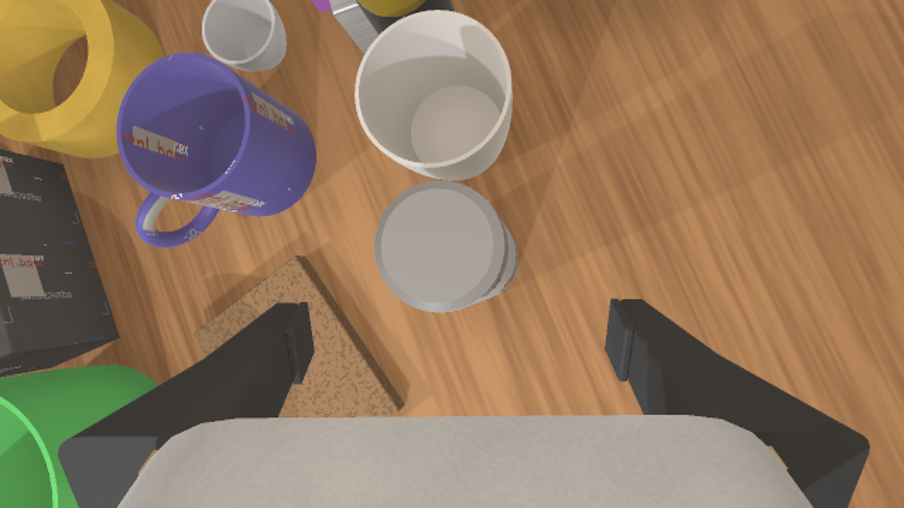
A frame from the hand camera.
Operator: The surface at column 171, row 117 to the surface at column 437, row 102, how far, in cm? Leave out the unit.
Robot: 16.4
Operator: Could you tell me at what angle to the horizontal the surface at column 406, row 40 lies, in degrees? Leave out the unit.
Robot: 87
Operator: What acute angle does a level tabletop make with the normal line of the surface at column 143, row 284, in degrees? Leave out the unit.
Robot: 90
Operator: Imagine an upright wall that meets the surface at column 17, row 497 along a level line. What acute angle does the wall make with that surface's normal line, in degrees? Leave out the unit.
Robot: 86
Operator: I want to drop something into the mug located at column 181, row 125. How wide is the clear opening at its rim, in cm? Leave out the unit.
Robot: 7.4
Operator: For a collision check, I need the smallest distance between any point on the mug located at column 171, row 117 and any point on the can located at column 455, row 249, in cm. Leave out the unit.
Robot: 9.8
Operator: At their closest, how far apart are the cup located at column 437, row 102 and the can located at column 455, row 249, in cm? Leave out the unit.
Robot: 1.6
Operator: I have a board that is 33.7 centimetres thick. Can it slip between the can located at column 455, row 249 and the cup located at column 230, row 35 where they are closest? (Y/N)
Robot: N
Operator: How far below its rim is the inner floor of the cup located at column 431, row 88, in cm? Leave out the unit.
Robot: 7.9
